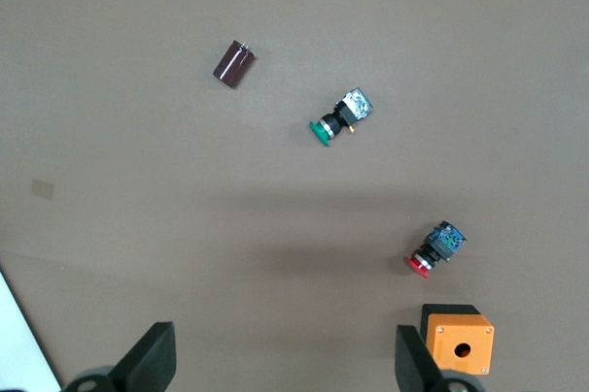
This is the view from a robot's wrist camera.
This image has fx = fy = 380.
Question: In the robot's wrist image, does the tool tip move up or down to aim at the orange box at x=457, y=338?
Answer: Down

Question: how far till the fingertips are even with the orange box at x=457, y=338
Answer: 30.7 centimetres

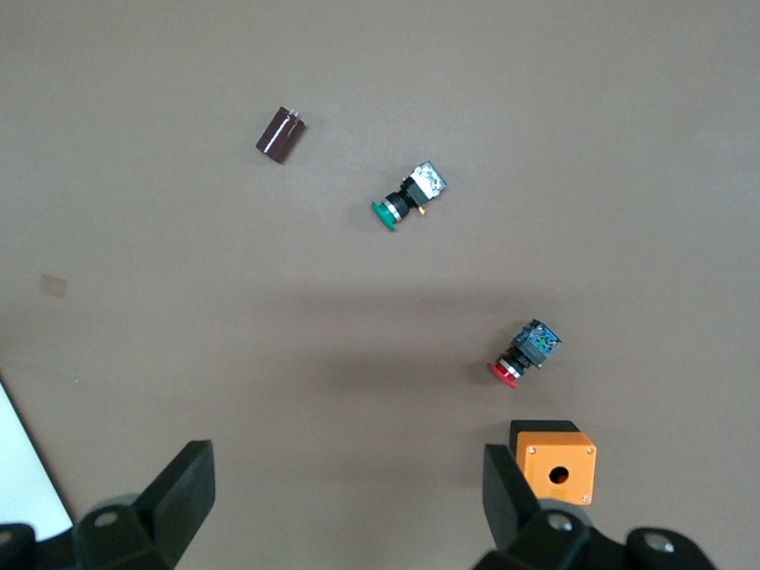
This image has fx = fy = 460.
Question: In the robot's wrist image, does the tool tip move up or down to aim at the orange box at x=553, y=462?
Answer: Down

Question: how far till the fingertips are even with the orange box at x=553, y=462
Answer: 31.3 centimetres

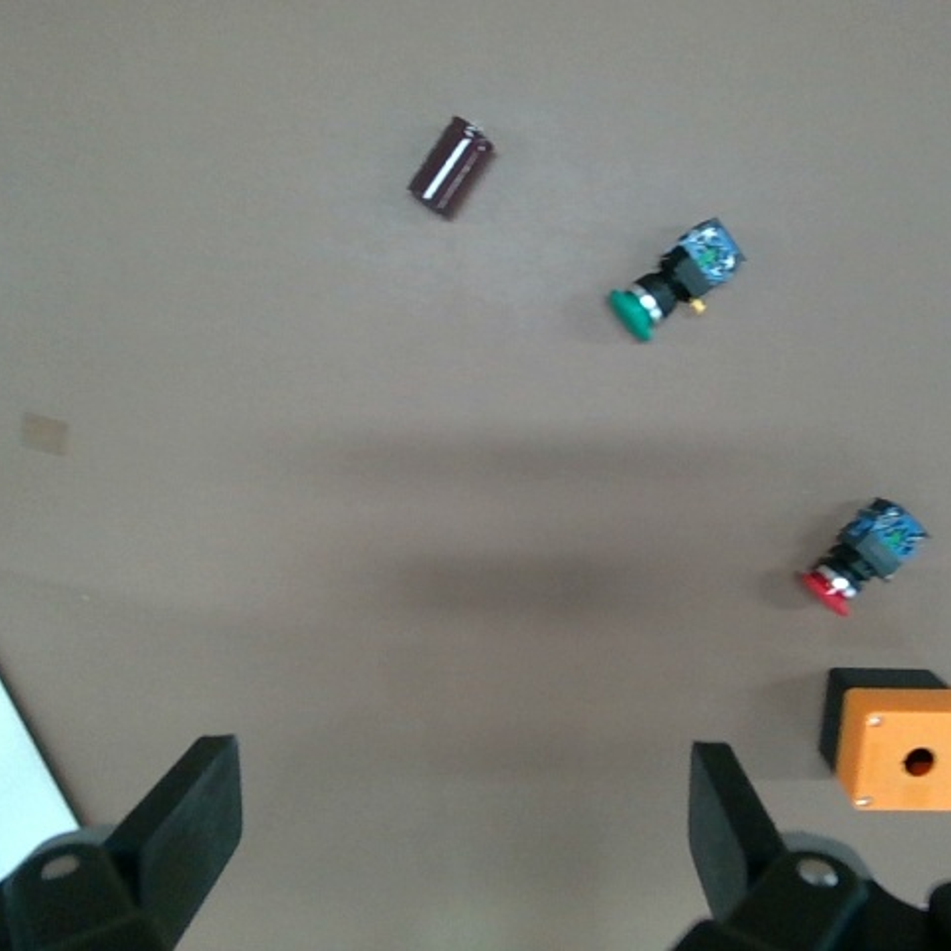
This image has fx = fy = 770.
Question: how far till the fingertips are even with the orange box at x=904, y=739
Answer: 30.7 centimetres

